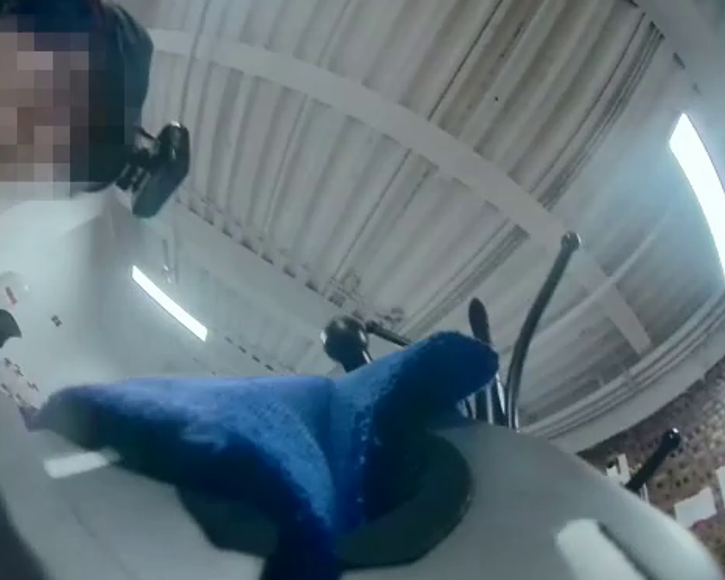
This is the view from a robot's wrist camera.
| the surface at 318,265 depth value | 2.00 meters |
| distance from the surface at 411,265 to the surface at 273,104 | 1.55 meters |
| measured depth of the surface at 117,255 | 2.27 meters |
